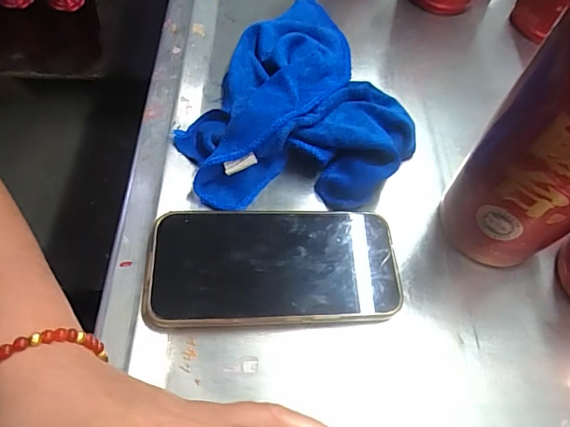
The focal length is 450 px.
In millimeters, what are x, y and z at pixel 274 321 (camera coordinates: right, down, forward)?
(-6, 66, 275)

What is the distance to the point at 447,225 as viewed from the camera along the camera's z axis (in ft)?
1.03

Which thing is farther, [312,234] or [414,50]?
[414,50]

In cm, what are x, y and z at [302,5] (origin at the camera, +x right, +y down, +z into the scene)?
(1.7, -20.2, 43.6)

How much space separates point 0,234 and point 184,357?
0.13 m

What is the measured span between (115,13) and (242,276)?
3.794 feet

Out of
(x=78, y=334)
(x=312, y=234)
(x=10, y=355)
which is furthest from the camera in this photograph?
(x=312, y=234)

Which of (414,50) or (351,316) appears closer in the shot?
(351,316)

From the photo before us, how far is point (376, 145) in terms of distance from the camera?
12.25 inches

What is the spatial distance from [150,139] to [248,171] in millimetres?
81

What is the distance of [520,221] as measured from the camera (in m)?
0.26

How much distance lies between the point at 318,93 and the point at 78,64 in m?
0.95

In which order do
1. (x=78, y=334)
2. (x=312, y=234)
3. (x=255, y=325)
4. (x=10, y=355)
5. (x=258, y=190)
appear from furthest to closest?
(x=258, y=190) > (x=312, y=234) > (x=255, y=325) > (x=78, y=334) > (x=10, y=355)

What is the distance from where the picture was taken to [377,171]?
0.32 metres

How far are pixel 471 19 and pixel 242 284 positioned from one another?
369 mm

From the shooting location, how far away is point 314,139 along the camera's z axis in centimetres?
32.3

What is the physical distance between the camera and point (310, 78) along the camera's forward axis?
346mm

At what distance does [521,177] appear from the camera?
9.26 inches

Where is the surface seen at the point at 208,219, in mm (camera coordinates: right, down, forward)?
(-52, 4, 308)

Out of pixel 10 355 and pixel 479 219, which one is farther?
pixel 479 219

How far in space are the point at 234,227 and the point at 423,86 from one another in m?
0.22

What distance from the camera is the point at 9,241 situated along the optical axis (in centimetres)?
25.8

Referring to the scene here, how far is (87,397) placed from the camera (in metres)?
0.19
